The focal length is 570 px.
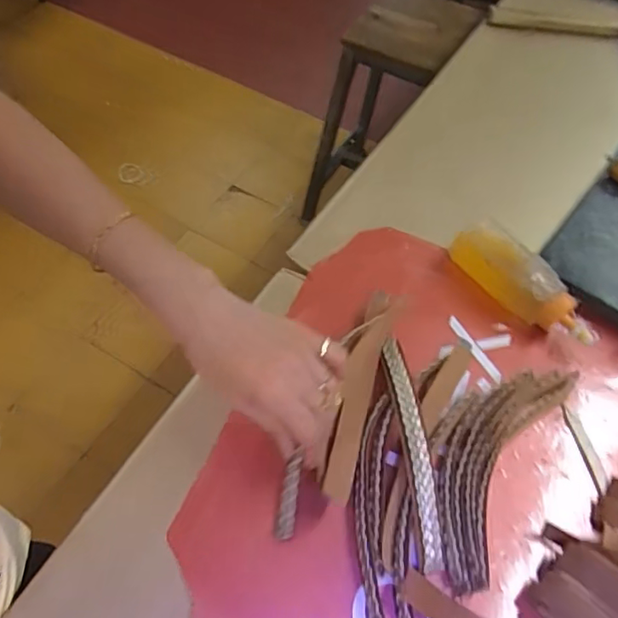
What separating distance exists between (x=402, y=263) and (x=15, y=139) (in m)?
0.334

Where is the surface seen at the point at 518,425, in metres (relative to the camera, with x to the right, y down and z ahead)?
(0.162, 0.090, 0.438)

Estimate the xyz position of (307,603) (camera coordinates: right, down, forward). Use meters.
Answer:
(-0.001, 0.191, 0.367)

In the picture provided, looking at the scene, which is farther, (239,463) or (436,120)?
(436,120)

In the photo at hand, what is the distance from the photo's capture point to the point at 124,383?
48.26 inches

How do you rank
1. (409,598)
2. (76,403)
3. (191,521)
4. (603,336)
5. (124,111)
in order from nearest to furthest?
(409,598)
(191,521)
(603,336)
(76,403)
(124,111)

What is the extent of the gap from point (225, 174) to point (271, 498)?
1.356 meters

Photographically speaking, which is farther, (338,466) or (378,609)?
(338,466)

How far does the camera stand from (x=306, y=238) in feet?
1.782

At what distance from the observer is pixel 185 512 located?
15.51 inches

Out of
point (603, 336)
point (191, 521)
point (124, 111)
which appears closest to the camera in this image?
point (191, 521)

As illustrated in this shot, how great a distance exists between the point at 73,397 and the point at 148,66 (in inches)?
45.96

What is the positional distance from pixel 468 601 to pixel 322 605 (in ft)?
0.315

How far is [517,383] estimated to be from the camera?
44.8cm

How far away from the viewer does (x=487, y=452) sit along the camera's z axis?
1.375 feet

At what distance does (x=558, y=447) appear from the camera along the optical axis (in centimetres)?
44.1

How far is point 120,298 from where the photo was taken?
53.58 inches

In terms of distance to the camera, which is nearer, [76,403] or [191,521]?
[191,521]

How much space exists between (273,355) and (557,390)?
23.4cm

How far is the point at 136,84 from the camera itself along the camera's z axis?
1.828 meters

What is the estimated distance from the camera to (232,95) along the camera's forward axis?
1.832 metres

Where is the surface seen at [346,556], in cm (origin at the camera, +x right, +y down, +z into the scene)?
(2.6, 16.7, 38.3)

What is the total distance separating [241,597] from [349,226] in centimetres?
33.9
